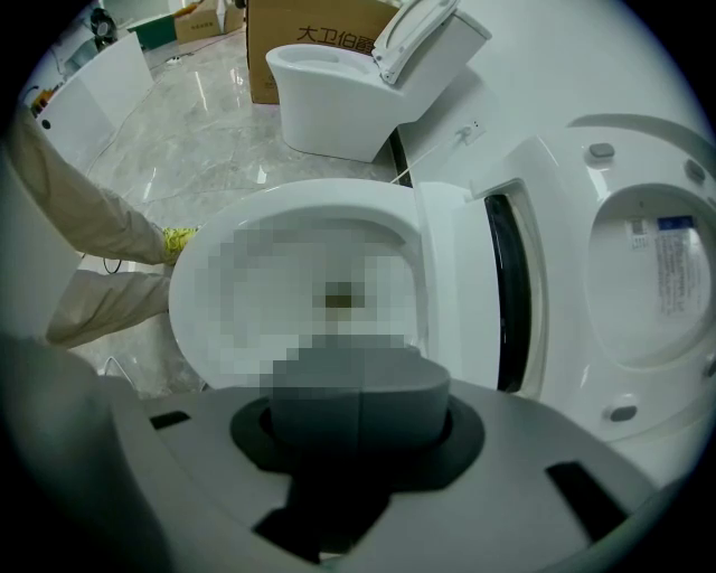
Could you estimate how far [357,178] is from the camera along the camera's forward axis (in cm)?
71.1

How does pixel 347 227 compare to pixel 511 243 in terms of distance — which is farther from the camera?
pixel 347 227

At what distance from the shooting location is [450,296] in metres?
0.235

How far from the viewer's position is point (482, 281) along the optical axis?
7.95 inches

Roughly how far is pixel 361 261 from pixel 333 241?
0.280 ft

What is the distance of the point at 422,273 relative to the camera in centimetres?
29.8

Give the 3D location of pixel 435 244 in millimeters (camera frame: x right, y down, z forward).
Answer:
(125, -59, 247)

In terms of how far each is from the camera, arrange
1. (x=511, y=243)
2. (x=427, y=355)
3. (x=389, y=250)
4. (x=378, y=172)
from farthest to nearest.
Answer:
(x=378, y=172) → (x=389, y=250) → (x=427, y=355) → (x=511, y=243)

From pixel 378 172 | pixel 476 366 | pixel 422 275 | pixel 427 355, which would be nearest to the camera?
pixel 476 366

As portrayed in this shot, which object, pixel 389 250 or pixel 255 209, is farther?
pixel 389 250

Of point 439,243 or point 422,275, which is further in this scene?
point 422,275

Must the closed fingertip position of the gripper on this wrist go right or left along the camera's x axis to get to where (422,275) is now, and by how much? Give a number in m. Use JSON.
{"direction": "right", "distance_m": 0.130}

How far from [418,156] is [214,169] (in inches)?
35.16

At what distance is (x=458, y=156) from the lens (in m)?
0.443

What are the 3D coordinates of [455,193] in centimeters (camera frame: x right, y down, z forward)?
(17.7, -15.8, 25.3)

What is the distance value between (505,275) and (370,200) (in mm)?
224

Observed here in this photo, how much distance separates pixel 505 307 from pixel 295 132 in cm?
85.3

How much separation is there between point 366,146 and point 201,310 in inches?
32.04

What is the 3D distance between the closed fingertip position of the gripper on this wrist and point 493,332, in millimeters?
211

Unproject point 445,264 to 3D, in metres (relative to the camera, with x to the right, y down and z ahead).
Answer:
(0.138, -0.027, 0.241)

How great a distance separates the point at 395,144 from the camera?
0.773m

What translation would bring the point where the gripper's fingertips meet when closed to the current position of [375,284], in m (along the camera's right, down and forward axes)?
(0.054, -0.048, 0.295)

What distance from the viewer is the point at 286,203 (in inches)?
8.21

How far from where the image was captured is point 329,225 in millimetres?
291

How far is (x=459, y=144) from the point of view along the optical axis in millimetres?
425

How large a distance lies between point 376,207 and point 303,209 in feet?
0.368

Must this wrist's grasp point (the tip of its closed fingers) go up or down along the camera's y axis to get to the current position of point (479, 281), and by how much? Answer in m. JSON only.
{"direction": "up", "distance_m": 0.055}
